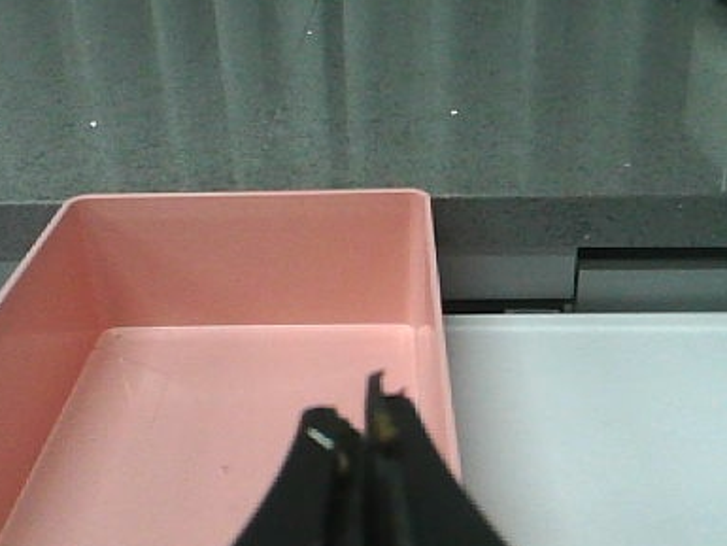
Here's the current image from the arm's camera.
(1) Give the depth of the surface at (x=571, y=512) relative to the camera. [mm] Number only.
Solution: 495
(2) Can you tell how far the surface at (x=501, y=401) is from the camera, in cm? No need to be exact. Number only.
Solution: 58
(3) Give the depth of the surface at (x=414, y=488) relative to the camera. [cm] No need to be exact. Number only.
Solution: 9
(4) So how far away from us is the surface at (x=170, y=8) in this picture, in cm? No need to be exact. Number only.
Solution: 112
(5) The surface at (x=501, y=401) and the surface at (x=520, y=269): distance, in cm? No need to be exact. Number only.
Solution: 11
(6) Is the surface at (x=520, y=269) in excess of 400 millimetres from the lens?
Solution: Yep.
